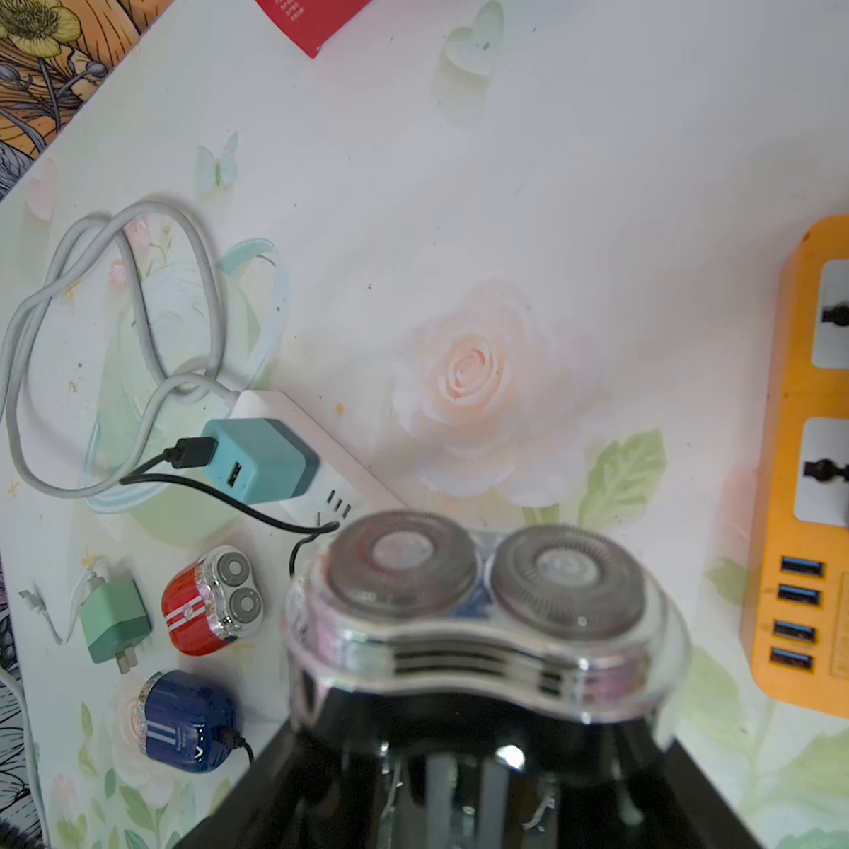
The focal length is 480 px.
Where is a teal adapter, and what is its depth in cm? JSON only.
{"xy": [263, 467], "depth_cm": 22.8}
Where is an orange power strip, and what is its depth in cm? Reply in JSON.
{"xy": [838, 611], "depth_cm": 16.4}
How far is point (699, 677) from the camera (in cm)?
21.0
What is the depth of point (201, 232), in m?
0.337
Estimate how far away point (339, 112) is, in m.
0.284
